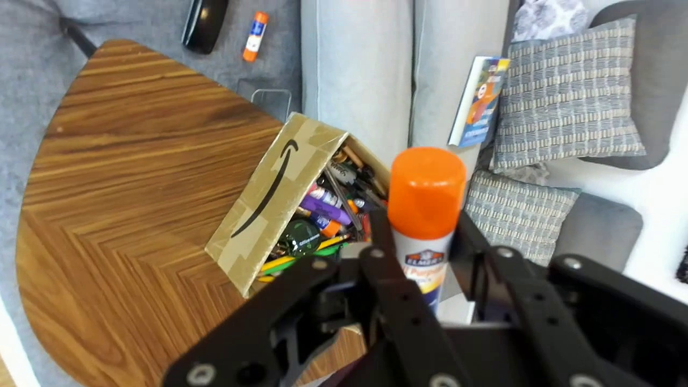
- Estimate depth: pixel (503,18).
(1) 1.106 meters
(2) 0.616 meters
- 1
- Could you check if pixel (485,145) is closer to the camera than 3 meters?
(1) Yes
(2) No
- 1
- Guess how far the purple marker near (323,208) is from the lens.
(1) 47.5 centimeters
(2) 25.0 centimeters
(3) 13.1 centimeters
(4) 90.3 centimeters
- 1
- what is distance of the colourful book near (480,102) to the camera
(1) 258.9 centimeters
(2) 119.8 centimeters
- 2
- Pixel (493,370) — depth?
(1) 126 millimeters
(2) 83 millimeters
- 2
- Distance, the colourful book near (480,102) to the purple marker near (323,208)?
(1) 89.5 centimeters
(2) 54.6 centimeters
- 1
